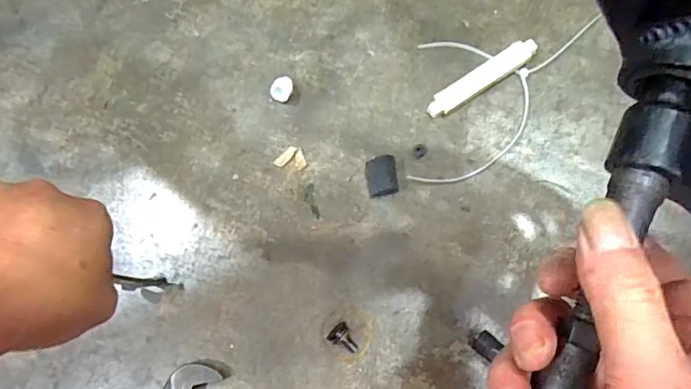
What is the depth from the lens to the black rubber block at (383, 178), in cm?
48.1
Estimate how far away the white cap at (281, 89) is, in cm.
50.5
